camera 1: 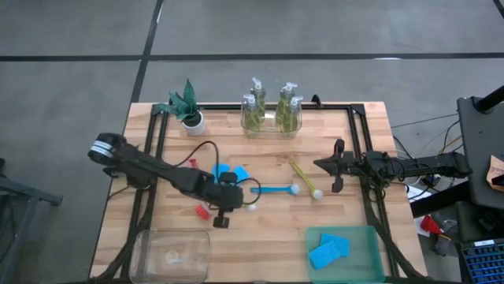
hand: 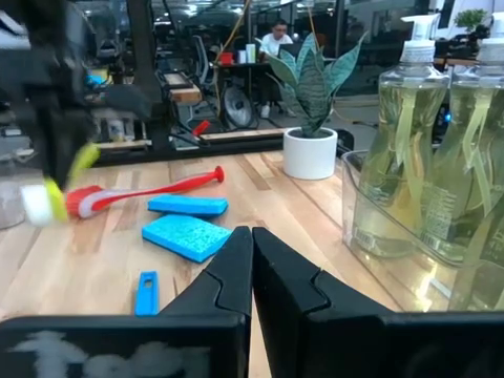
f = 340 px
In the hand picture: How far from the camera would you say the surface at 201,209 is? 47.2 cm
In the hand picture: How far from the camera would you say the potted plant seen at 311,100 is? 57.3 cm
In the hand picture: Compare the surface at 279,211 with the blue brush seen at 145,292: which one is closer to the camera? The blue brush seen at 145,292
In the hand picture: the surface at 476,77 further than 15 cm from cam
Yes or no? Yes
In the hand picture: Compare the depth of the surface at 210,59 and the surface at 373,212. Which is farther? The surface at 210,59
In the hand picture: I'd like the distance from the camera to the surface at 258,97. 423.1 cm
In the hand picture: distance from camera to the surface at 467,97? 33.9 cm
